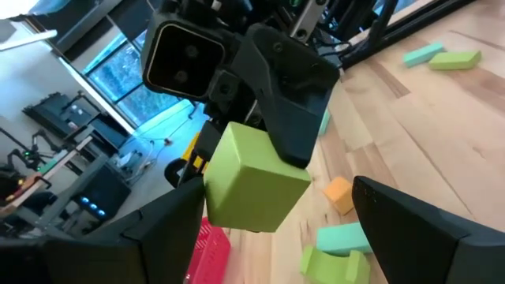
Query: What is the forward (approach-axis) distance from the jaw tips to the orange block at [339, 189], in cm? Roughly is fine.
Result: 18 cm
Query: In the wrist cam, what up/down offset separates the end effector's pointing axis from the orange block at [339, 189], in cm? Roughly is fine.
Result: down by 10 cm
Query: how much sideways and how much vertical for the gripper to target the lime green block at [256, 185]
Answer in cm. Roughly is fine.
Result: left by 1 cm, then up by 1 cm
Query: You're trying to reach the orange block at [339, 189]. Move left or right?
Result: right
